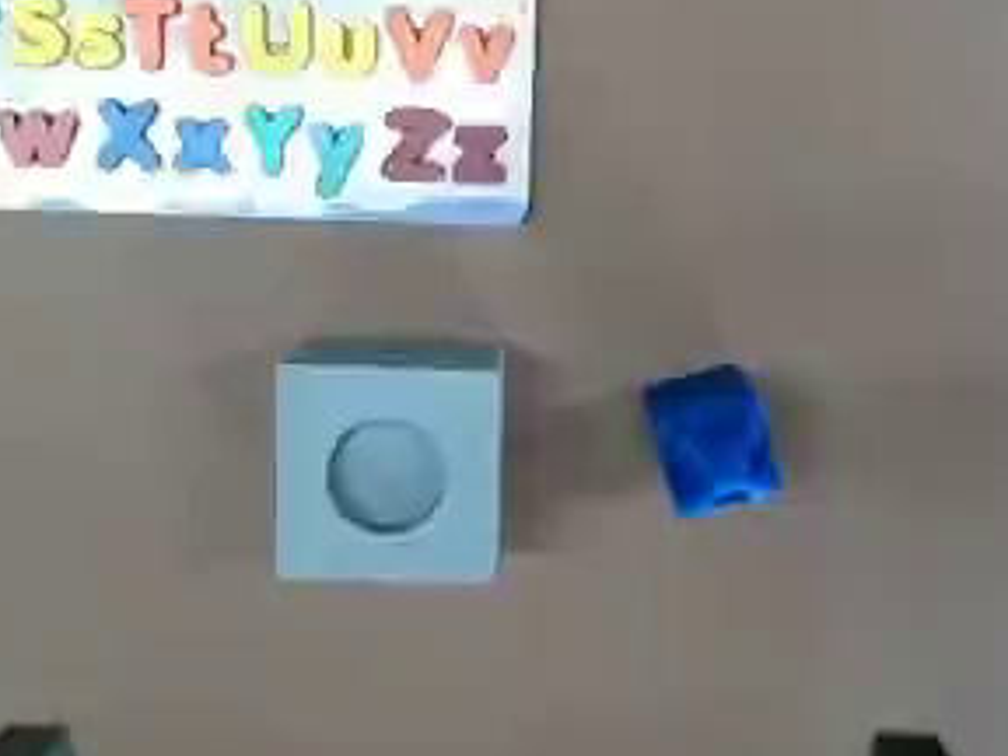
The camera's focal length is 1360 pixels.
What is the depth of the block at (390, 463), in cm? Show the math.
True span ≈ 9.2 cm
Endpoints: (278, 463), (502, 463)
Span in pixels = 502 - 278 = 224 px
Depth = focal length * true span / span in pixels = 1360 * 9.2 / 224 = 55.9 cm
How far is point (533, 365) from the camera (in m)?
0.631
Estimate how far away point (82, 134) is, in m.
0.613
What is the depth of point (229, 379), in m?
0.630
